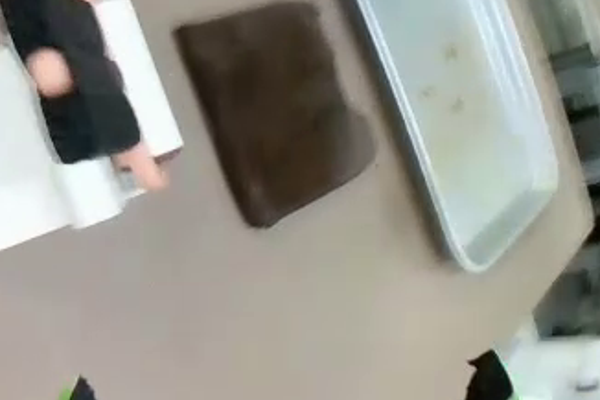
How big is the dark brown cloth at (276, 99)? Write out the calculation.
Physical size: about 16.0 cm
Endpoints: (242, 14), (316, 199)
Size in the image = sqrt((316 - 242)^2 + (199 - 14)^2) = 199 px
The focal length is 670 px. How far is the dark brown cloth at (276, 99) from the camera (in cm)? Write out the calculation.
Distance from the camera = focal length * physical size / size in the image = 670 * 16.0 / 199 = 53.9 cm
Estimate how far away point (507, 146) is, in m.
0.781
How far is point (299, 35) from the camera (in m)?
0.556
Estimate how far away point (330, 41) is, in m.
0.602
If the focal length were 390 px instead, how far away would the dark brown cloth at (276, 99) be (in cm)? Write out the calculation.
Distance from the camera = focal length * physical size / size in the image = 390 * 16.0 / 199 = 31.4 cm
